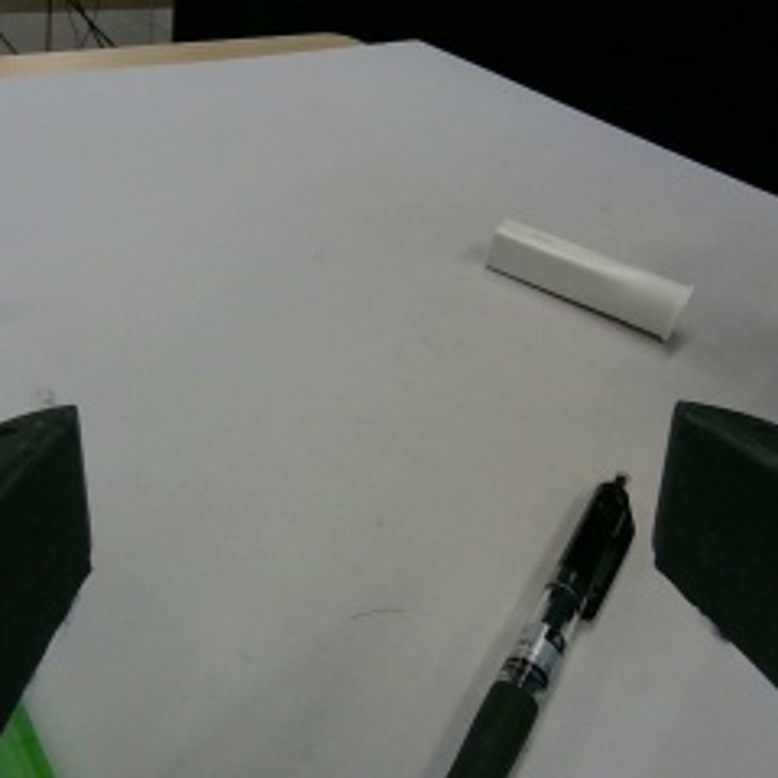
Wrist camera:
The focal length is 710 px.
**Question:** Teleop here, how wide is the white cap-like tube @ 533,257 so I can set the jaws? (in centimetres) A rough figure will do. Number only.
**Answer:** 2

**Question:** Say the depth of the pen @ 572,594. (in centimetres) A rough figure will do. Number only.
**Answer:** 19

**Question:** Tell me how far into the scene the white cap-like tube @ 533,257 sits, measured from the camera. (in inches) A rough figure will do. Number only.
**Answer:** 13

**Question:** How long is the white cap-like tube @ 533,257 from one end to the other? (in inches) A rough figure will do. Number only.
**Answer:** 3

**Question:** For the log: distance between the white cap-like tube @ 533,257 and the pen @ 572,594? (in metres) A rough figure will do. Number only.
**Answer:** 0.18

